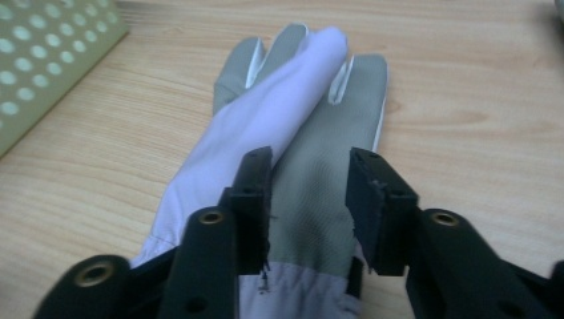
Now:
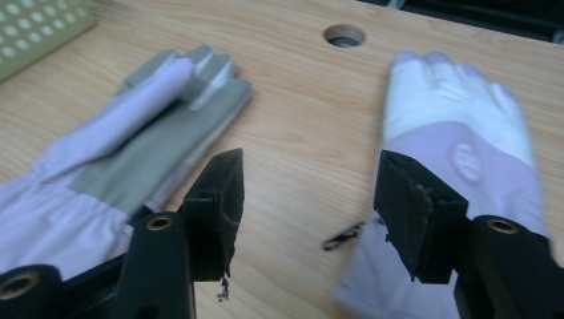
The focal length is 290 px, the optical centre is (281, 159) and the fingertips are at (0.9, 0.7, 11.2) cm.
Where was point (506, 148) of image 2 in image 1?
out of view
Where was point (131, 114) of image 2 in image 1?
[283, 121]
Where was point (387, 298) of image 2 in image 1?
out of view
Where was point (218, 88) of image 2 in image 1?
[348, 70]
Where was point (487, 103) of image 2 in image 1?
out of view
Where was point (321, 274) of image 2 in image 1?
out of view
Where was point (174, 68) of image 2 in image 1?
[323, 42]
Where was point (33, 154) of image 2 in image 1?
[123, 211]
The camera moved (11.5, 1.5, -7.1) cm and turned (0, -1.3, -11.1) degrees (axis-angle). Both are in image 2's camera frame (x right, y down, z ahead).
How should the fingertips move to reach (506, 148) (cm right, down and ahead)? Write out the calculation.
Match in image 1: out of view, so can't triangulate
Depth by eye: about 20.1 cm
Right of the camera = (x - centre x) * depth / focal length = (506 - 281) * 20.1 / 290 = 15.6 cm
Down from the camera = (y - centre y) * depth / focal length = (148 - 159) * 20.1 / 290 = -0.8 cm
From the fingertips = (right, down, depth) - fingertips = (15.6, -0.8, 20.1) - (0.9, 0.7, 11.2) = (14.7, -1.5, 8.9) cm
Between the fingers? no
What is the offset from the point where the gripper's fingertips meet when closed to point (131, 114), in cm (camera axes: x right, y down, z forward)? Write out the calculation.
Match in image 1: (283, 121)
Lens distortion: small
Corrected for the turn = (283, 121) rotated by (0, 1.3, 11.1) degrees = (297, 123)
Parallax in x = 297 - 131 = 166 px
Pixels from centre = 297 - 281 = 16 px
Depth = (focal length * move right - pixels from centre * move ahead) / parallax = (290 * 11.5 - 16 * (-7.1)) / 166 = (3335 - (-113.6)) / 166 = 3448.6 / 166 = 20.8 cm
Right of the camera = (x - centre x) * depth / focal length = (131 - 281) * 20.8 / 290 = -10.8 cm
Down from the camera = (y - centre y) * depth / focal length = (114 - 159) * 20.8 / 290 = -3.2 cm
From the fingertips = (right, down, depth) - fingertips = (-10.8, -3.2, 20.8) - (0.9, 0.7, 11.2) = (-11.7, -3.9, 9.6) cm
Between the fingers? no
